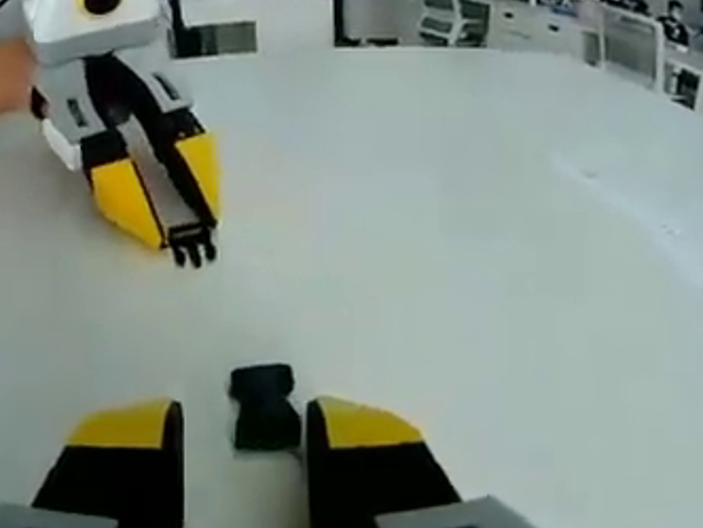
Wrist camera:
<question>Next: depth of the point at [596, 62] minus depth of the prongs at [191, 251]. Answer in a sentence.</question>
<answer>The point at [596, 62] is more remote from the camera than the prongs at [191, 251] by 177.2 cm.</answer>
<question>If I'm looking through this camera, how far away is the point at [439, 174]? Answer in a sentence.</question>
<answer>The distance between the lens and the point at [439, 174] is 29.2 cm.</answer>
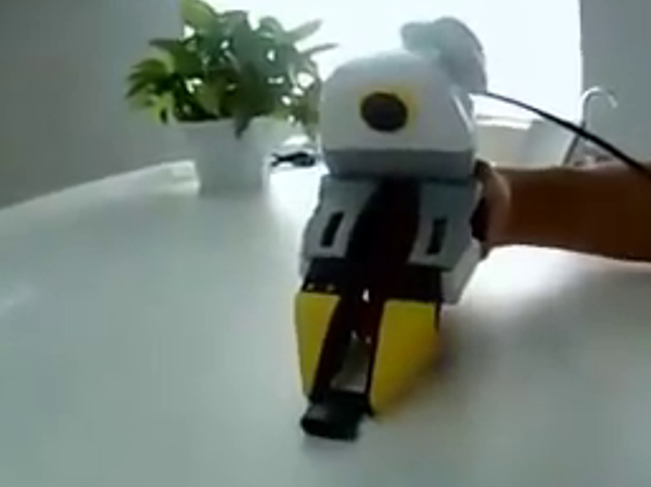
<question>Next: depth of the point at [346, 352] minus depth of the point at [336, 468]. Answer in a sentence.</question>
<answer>The point at [346, 352] is more remote from the camera than the point at [336, 468] by 7.5 cm.</answer>
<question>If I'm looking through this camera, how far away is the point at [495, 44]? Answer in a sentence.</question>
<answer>The distance between the lens and the point at [495, 44] is 207.7 cm.</answer>
